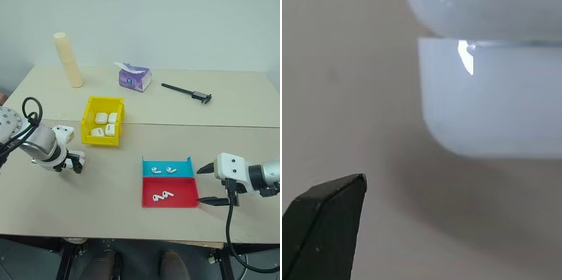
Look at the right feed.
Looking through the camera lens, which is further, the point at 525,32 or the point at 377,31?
the point at 377,31

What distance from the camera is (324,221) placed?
0.075 metres

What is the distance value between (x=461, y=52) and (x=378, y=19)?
26mm

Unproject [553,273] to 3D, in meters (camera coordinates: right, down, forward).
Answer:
(0.039, 0.040, 0.109)

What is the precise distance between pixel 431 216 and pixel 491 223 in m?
0.018

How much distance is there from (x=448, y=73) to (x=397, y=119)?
0.024 m

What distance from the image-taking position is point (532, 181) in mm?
103

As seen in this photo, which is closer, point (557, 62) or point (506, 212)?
point (557, 62)

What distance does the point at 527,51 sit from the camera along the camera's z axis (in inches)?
3.15

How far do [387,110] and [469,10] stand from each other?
1.61 inches

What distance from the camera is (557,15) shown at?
7.2 centimetres

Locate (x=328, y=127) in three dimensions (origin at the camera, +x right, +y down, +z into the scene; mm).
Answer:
(-26, -3, 114)

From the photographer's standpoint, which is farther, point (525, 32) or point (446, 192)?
point (446, 192)

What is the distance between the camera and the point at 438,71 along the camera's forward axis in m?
0.090

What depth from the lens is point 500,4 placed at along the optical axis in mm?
72

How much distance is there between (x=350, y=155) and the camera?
11.4cm

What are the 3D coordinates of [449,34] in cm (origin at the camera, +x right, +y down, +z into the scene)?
(0.6, -2.2, 8.4)

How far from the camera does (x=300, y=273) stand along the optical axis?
6.5cm

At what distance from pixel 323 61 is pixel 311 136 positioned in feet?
0.073

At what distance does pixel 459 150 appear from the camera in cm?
10.1

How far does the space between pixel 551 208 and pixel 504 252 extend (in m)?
0.021
